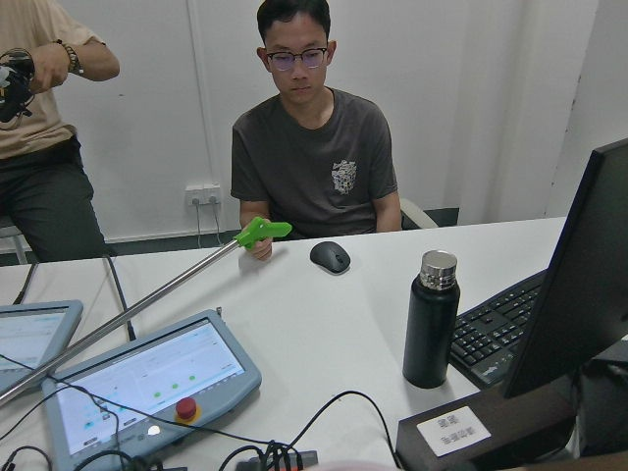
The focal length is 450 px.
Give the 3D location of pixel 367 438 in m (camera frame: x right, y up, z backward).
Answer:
(0.076, -0.294, -0.651)

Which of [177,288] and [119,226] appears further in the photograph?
[119,226]

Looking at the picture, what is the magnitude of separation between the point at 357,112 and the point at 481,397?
86.2cm

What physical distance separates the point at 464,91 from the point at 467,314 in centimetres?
172.1

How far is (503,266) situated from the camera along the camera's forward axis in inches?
39.43

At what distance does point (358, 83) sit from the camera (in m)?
2.210

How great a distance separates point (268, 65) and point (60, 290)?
716mm

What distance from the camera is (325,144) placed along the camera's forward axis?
1265 mm

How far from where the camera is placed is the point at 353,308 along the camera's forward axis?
894 mm

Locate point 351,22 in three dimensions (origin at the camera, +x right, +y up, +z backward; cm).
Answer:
(17.0, 96.5, -206.3)

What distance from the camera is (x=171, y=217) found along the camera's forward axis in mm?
2404

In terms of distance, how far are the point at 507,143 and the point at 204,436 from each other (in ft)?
6.189

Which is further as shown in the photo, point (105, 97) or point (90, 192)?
point (105, 97)

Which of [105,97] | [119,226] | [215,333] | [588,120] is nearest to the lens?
[215,333]

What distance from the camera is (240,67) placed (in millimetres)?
2076

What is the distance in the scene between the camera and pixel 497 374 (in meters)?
0.720

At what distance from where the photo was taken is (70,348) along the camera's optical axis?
742mm

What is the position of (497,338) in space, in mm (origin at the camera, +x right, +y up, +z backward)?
(319, -181, -786)

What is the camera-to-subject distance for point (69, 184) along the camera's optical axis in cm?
130.7

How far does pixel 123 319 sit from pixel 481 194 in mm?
1877

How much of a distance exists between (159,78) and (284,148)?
1105 millimetres

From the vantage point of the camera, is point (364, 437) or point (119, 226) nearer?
point (364, 437)

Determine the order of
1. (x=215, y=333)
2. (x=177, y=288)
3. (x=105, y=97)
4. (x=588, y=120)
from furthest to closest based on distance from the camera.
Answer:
(x=105, y=97) > (x=588, y=120) > (x=177, y=288) > (x=215, y=333)
